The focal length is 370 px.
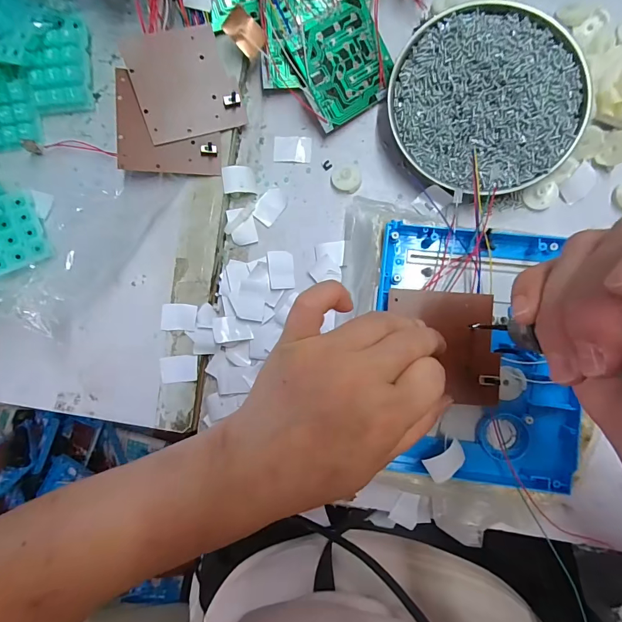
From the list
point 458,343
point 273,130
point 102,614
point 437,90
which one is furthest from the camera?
point 102,614

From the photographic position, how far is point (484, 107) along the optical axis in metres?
0.266

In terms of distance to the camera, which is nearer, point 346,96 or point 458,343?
point 458,343

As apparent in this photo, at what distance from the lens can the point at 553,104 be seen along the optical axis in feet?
0.842

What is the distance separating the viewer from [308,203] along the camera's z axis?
0.298m

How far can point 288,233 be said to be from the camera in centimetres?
29.9

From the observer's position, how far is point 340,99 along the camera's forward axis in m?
0.284

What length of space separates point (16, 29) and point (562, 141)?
0.409 m

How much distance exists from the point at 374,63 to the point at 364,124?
4.3cm

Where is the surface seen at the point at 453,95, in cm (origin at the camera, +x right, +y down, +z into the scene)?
(10.3, -15.6, 27.1)

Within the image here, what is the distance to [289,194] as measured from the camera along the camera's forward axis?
299 mm

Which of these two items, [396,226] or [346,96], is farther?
[346,96]

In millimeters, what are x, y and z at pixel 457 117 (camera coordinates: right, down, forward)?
(107, -141, 272)

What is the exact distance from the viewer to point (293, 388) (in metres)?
0.186

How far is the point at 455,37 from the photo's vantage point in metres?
0.265

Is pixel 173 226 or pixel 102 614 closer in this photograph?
pixel 173 226

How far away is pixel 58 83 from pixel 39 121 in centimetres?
3.5

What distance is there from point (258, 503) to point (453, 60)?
0.313 meters

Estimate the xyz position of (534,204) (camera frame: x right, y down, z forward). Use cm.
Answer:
(16.7, -8.0, 28.0)

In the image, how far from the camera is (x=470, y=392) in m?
0.239

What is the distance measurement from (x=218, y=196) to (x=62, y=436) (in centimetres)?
83.5

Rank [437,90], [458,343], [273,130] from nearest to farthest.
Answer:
[458,343] → [437,90] → [273,130]

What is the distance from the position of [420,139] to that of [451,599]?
352 mm
